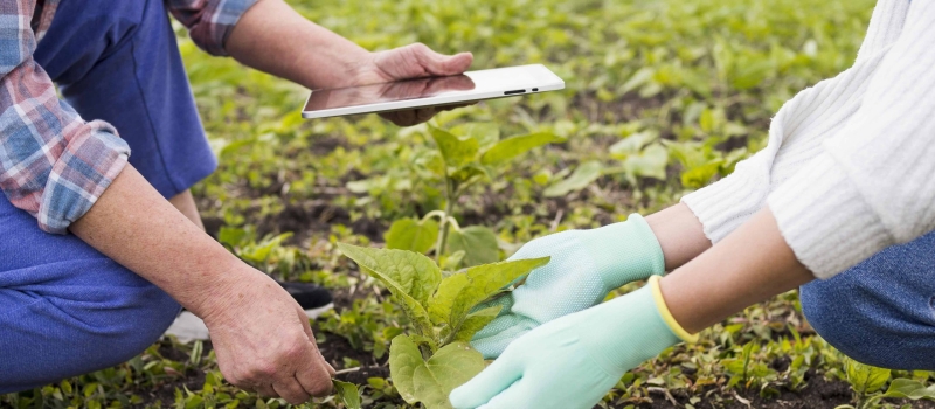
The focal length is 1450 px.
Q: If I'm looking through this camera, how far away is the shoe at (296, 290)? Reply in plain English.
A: Maybe 151 centimetres.
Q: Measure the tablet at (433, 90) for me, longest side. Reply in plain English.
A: Maybe 25 centimetres.
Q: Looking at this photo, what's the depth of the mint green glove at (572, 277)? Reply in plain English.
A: 125 centimetres, roughly.
